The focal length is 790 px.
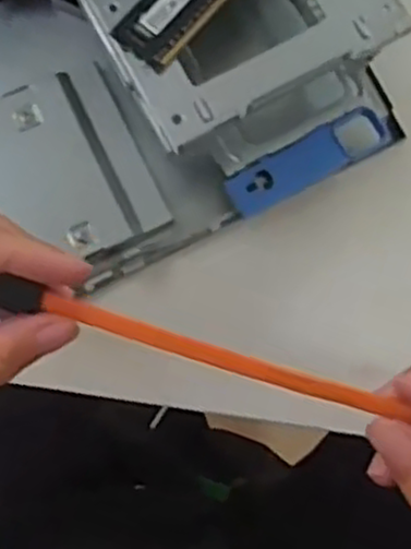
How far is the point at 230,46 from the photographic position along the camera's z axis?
0.40 meters

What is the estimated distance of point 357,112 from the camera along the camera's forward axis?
381 millimetres

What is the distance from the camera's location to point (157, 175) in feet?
1.28

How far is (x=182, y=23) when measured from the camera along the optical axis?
1.151 feet

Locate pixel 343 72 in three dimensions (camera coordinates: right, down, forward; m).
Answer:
(0.068, -0.099, 0.381)

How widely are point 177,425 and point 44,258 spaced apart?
0.37 meters

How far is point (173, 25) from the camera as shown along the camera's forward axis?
0.35 metres

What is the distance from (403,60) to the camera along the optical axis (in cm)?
54.0

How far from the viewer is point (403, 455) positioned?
0.28m

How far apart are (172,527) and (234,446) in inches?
5.74

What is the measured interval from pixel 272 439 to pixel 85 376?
0.28m

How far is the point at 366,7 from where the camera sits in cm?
35.6

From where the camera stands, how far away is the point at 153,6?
0.35 metres

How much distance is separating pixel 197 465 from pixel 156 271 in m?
0.24

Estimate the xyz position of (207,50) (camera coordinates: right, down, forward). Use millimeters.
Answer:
(1, -117, 404)

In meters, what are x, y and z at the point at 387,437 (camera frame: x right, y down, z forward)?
(0.062, 0.055, 0.280)
